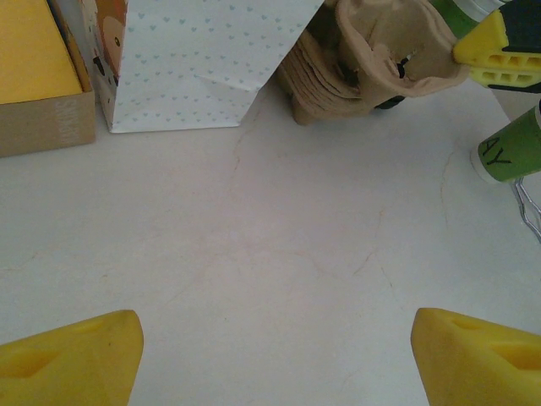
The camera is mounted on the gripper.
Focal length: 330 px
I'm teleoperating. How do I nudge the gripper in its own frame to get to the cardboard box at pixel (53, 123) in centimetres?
13.9 centimetres to the left, 2.7 centimetres up and 13.8 centimetres forward

